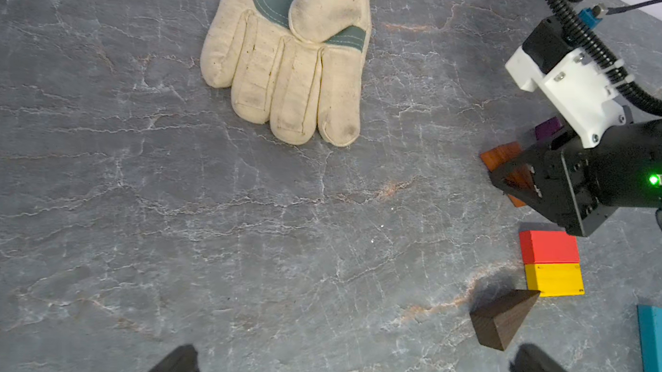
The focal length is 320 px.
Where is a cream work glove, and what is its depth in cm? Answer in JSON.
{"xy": [290, 29], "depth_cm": 27.2}
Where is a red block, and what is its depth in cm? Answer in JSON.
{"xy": [543, 246], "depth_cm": 31.6}
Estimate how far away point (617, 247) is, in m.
0.371
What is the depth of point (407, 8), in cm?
35.5
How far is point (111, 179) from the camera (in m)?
0.225
